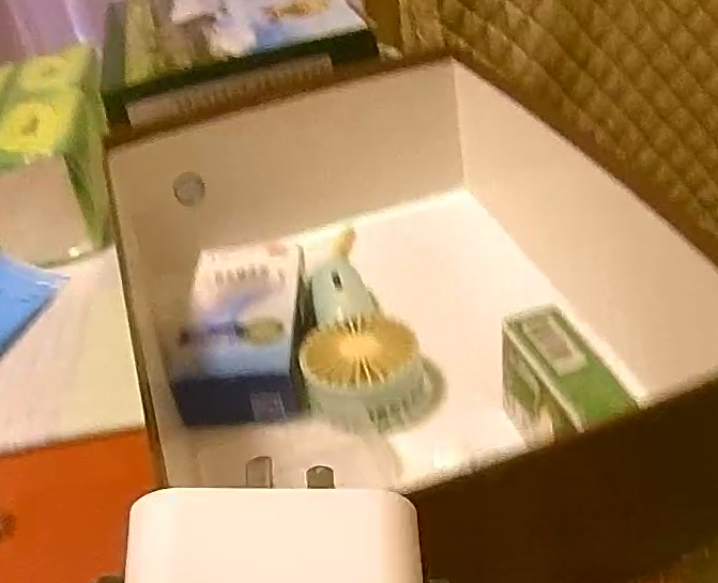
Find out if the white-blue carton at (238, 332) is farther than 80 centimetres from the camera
No
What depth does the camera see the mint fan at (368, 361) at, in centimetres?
40.6
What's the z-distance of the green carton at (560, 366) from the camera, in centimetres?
35.3
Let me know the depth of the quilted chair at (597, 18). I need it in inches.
29.2
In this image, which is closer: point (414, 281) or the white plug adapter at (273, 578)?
white plug adapter at (273, 578)
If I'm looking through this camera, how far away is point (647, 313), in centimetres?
38.3
